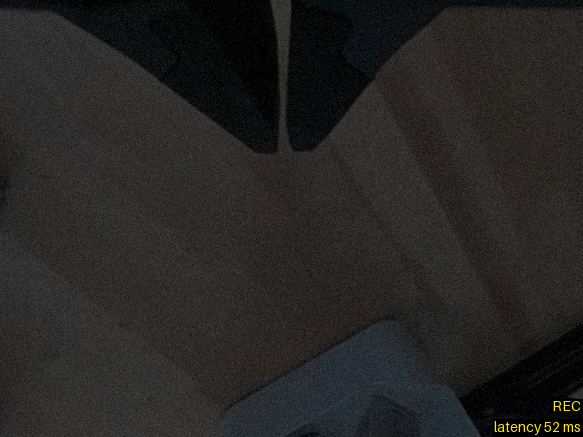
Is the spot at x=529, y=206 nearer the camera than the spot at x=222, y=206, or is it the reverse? The spot at x=222, y=206
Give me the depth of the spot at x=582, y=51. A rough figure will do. 38 centimetres
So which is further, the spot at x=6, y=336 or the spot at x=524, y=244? The spot at x=524, y=244
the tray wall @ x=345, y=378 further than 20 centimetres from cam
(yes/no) Yes
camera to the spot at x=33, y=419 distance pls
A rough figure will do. 45 centimetres
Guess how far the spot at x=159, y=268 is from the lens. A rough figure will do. 40 centimetres
